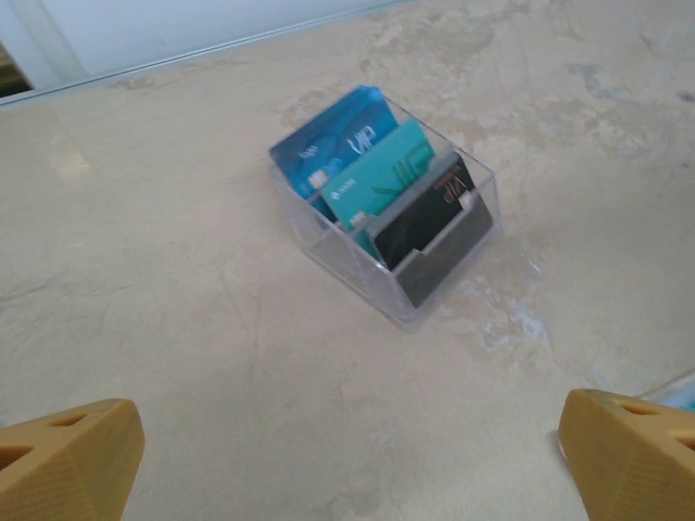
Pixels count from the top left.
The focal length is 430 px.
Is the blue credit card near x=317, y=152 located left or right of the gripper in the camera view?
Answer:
left
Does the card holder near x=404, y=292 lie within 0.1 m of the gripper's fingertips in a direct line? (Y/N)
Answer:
N.
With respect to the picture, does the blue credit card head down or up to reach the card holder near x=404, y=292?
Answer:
down
